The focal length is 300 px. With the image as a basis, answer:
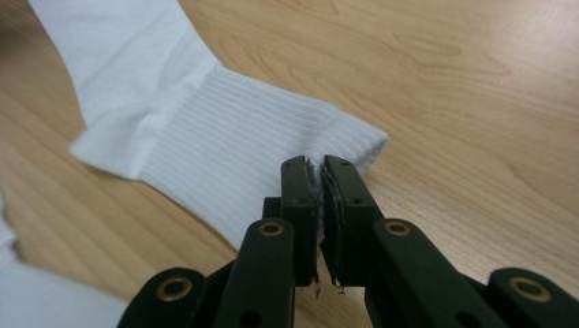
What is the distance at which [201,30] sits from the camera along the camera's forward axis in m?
0.19

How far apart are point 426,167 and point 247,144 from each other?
8.3 cm

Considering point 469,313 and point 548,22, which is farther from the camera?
point 548,22

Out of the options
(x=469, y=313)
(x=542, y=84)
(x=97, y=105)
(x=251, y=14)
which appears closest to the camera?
(x=469, y=313)

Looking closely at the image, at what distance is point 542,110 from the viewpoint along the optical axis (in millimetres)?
137

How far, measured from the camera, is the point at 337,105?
154 mm

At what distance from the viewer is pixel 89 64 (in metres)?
0.19

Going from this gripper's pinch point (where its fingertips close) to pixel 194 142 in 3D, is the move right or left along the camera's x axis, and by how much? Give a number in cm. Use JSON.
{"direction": "left", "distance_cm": 5.7}

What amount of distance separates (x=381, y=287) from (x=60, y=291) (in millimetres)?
143

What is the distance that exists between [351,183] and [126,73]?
15.8 centimetres

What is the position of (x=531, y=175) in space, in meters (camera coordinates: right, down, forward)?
(0.104, 0.005, 0.126)

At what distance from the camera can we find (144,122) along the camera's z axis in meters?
0.16

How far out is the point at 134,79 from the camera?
6.81 inches

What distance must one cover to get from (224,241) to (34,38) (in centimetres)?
22.1

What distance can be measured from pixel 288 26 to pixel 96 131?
0.13m

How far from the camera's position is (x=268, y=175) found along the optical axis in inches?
5.05

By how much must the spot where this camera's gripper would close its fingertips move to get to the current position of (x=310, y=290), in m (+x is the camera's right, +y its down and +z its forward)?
(0.000, 0.044, 0.007)

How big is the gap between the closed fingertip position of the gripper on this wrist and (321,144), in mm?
19

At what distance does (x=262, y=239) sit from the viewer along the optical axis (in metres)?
0.07

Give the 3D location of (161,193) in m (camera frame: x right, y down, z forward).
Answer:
(-0.062, 0.014, 0.144)

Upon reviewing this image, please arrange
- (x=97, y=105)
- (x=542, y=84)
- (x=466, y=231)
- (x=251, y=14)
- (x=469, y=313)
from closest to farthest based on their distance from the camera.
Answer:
(x=469, y=313) < (x=466, y=231) < (x=542, y=84) < (x=97, y=105) < (x=251, y=14)

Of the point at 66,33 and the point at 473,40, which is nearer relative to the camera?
the point at 473,40

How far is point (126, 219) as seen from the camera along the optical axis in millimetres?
145

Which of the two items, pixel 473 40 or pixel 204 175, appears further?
pixel 473 40

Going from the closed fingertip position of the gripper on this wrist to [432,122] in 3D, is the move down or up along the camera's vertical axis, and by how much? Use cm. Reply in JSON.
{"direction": "up", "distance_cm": 2.6}

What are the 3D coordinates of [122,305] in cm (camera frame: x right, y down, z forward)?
(-7.2, 6.1, 12.7)

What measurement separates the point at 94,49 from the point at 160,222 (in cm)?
12.7
